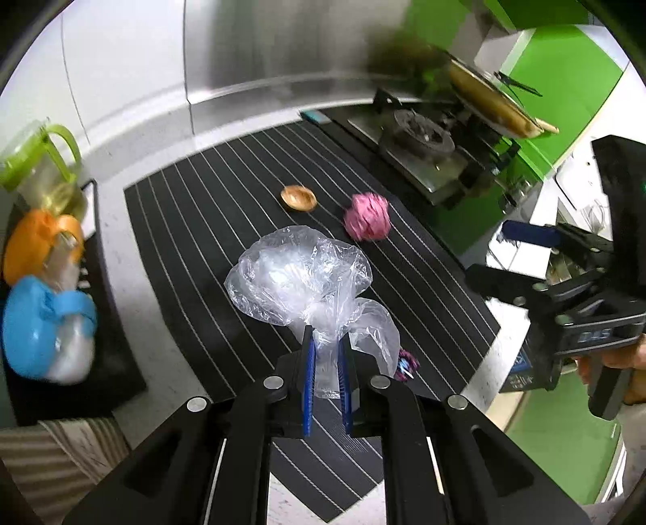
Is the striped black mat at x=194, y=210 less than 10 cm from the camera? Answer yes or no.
no

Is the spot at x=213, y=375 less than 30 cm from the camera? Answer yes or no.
yes

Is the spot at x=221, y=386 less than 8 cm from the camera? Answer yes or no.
no

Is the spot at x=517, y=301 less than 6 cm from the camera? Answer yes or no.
no

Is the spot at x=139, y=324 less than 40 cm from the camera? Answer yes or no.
yes

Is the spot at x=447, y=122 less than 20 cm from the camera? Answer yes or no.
no

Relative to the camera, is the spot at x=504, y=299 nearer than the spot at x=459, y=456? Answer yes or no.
no

